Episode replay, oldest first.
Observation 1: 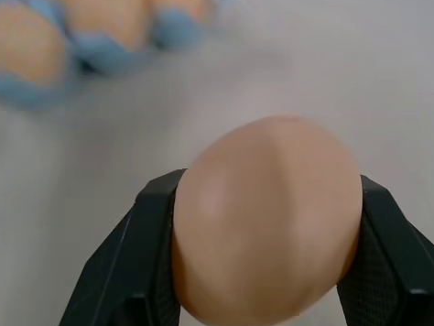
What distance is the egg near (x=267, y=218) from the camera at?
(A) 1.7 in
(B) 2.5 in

(B) 2.5 in

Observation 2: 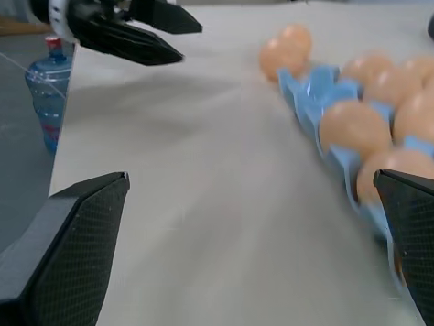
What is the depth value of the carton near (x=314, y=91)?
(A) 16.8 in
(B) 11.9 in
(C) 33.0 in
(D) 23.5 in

(B) 11.9 in

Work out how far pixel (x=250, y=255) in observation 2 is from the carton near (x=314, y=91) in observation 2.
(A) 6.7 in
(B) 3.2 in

(A) 6.7 in

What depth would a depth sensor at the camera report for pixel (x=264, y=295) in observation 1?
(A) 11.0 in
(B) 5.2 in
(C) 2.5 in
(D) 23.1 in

(C) 2.5 in

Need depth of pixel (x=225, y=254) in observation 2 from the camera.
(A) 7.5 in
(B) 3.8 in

(A) 7.5 in

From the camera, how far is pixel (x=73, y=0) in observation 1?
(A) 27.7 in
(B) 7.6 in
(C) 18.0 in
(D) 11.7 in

(B) 7.6 in

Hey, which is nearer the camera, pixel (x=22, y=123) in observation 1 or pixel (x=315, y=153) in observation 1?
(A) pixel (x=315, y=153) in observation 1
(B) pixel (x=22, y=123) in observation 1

(A) pixel (x=315, y=153) in observation 1

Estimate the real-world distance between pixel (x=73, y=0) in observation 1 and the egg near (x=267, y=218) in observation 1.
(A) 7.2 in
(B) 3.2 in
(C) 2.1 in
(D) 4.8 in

(A) 7.2 in

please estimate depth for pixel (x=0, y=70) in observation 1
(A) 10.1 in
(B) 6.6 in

(B) 6.6 in

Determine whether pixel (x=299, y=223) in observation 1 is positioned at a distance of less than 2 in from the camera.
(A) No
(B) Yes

(A) No

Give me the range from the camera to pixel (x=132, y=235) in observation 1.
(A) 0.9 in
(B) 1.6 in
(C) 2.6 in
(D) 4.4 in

(C) 2.6 in

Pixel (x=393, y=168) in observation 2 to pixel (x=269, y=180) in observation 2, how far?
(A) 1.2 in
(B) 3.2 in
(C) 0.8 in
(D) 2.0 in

(B) 3.2 in

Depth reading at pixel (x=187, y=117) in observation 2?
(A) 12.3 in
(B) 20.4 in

(A) 12.3 in

